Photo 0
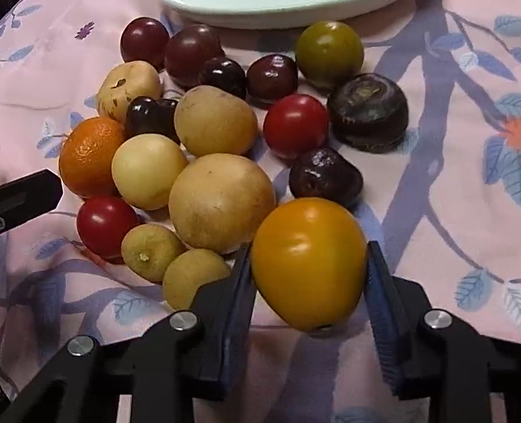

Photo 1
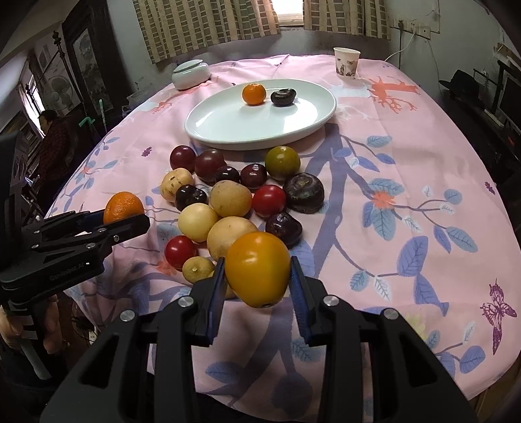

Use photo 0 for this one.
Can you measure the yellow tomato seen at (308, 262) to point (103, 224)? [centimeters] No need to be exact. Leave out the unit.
11
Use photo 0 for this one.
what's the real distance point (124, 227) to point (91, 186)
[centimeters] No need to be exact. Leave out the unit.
3
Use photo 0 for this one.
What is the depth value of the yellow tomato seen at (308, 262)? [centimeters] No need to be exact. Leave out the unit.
10
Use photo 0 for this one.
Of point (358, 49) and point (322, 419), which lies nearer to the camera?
point (322, 419)
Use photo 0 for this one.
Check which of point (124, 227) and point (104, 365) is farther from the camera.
point (124, 227)
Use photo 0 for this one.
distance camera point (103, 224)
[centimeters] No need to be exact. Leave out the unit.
16
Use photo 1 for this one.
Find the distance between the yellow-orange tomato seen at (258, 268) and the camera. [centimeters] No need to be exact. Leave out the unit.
10
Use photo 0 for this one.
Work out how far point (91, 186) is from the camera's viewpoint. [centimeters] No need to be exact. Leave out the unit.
17
